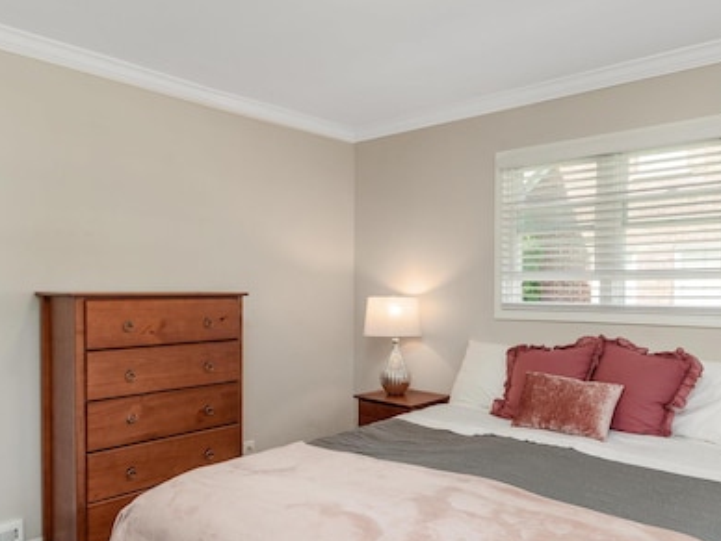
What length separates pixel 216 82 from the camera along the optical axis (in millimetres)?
3558

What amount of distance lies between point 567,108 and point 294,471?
97.6 inches

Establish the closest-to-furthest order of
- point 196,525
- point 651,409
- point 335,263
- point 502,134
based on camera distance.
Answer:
point 196,525
point 651,409
point 502,134
point 335,263

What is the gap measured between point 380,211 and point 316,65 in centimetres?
131

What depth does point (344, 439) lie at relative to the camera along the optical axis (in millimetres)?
2569

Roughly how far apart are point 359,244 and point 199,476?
2.61 meters

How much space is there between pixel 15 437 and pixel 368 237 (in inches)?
95.9

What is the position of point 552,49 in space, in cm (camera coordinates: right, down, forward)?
(96, -109, 285)

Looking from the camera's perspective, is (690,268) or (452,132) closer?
(690,268)

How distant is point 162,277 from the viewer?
3.49 metres

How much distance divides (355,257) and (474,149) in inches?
49.9

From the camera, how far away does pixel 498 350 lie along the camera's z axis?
331 centimetres

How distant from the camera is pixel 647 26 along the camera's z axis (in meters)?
2.54

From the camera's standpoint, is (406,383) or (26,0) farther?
(406,383)

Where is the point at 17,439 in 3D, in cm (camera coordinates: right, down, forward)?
(-162, 82, 299)

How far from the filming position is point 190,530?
69.6 inches

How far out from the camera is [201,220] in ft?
12.0

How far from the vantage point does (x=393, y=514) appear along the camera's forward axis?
5.29ft

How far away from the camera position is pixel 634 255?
2.97 m

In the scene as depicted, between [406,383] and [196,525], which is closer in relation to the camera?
[196,525]

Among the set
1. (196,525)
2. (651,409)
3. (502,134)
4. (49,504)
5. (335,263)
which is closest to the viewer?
(196,525)

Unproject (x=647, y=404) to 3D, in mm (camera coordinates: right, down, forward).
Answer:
(1309, 609, 2482)

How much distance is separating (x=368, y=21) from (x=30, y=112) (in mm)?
1688
